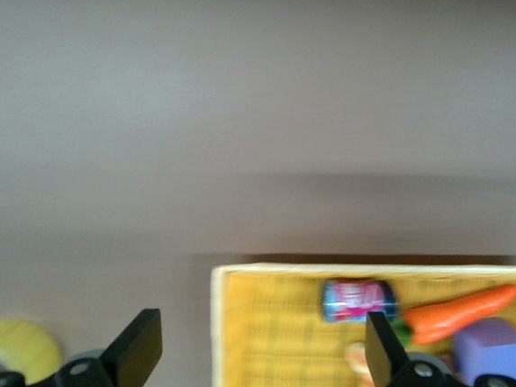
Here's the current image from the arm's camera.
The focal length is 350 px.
The small can, length end to end? Write numbers in words. eighty millimetres
Please work out how wide the small can is. Write numbers in words. forty-three millimetres
How far from the camera would you say the yellow basket is? Write numbers in words. four hundred thirty-three millimetres
Distance of the toy carrot from the lens? Write numbers in words. three hundred ninety-seven millimetres
